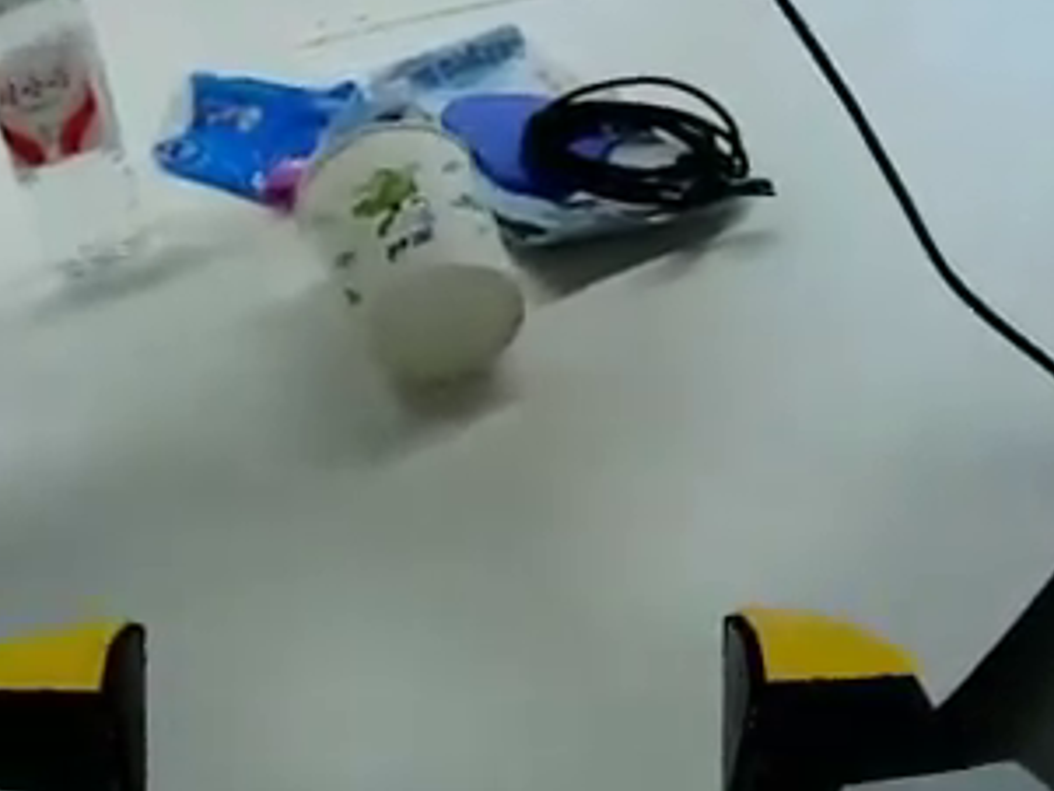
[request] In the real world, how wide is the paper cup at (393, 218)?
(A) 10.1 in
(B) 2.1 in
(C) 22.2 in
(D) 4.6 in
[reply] B
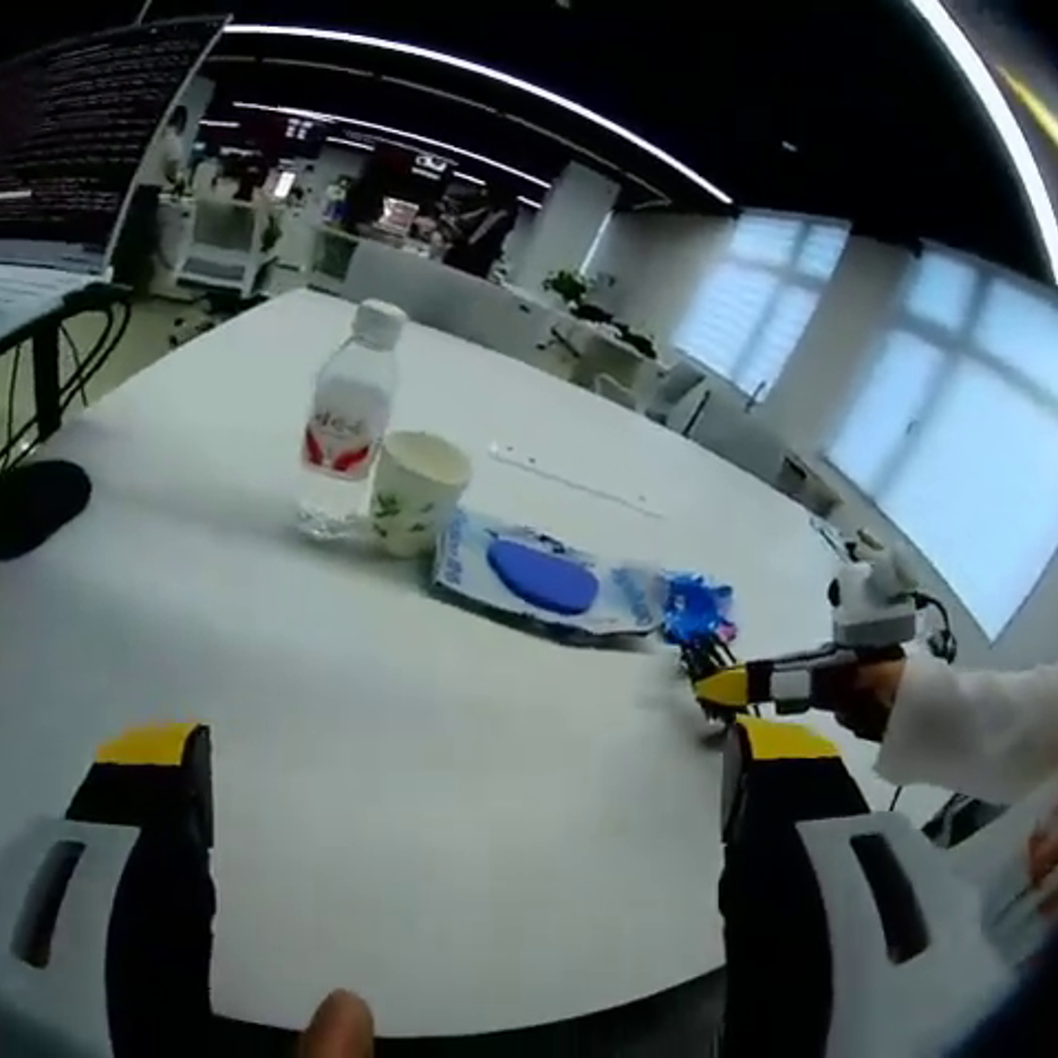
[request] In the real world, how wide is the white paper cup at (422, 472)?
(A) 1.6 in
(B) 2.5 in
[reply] B
